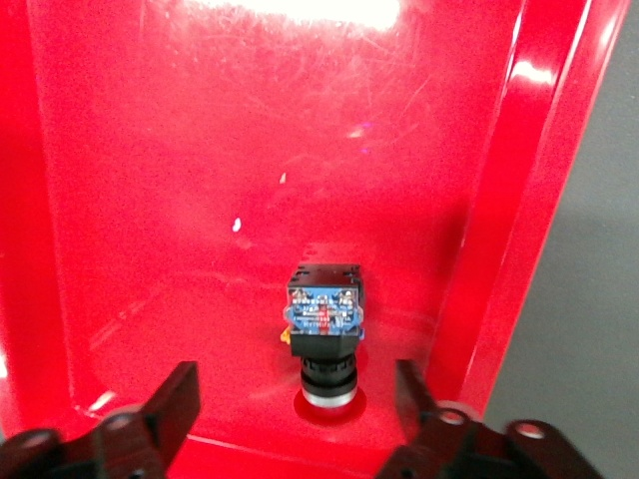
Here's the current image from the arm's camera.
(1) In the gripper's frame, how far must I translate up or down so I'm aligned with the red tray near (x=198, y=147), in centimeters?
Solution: Up 10.7 cm
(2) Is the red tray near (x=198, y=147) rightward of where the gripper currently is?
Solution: No
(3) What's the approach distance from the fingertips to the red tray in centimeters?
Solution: 3.4 cm
